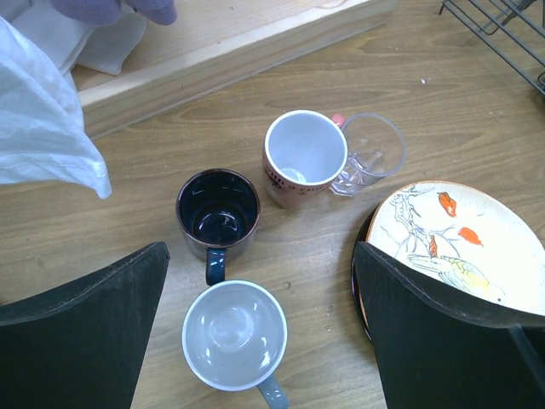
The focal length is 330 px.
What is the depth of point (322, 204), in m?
0.35
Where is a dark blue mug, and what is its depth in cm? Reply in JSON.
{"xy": [218, 209], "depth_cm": 31.4}
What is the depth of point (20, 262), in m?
0.29
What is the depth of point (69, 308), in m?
0.08
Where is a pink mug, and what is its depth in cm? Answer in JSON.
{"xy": [305, 149], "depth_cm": 31.9}
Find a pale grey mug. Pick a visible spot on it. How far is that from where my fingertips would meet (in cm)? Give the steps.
Where the fingertips would meet: at (260, 250), depth ≈ 14.9 cm
Pale grey mug: at (235, 325), depth ≈ 29.0 cm
Forward = object depth - fingertip depth = 29.0 - 14.9 = 14.1 cm
Right of the fingertips ≈ -2.8 cm
Down from the fingertips ≈ 8.3 cm
Distance = sqrt(forward^2 + right^2 + down^2) = sqrt(14.1^2 + (-2.8)^2 + 8.3^2) = 16.6 cm
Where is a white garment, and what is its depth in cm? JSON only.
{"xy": [46, 145], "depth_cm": 14.6}
